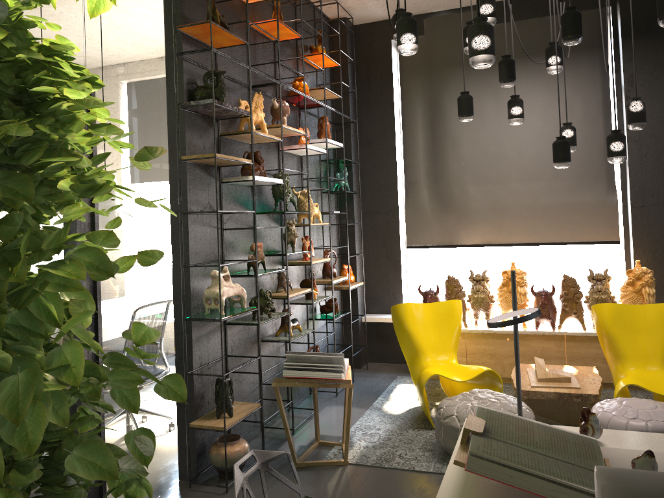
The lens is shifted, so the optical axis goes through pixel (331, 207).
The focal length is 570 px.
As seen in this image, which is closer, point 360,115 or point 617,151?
point 617,151

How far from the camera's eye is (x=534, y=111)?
604 centimetres

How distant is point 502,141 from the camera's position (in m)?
6.15

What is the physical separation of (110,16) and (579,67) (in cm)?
465

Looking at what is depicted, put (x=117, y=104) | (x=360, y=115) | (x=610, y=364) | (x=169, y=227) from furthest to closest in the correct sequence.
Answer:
1. (x=360, y=115)
2. (x=610, y=364)
3. (x=169, y=227)
4. (x=117, y=104)

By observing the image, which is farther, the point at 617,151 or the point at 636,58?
the point at 636,58

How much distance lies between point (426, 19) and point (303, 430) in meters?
4.51

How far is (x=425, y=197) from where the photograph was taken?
21.1 ft

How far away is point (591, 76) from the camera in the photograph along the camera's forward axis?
5858 millimetres

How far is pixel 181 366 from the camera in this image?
3.68m

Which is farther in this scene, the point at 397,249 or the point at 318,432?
the point at 397,249

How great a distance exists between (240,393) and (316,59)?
3.23m

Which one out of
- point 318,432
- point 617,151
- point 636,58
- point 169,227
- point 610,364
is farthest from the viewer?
point 636,58

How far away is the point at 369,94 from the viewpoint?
6.66 meters

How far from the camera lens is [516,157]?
610cm

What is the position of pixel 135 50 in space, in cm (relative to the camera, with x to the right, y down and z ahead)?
(-116, -93, 340)

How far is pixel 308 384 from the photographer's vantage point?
3.78 m

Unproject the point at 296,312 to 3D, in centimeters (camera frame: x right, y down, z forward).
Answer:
(-32, 96, 524)

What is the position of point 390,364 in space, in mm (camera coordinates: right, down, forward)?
(660, 1780, 6518)

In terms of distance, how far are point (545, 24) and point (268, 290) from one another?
4.07 meters

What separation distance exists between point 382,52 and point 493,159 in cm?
177

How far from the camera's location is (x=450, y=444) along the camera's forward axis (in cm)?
378

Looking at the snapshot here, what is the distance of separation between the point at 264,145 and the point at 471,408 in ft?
8.44
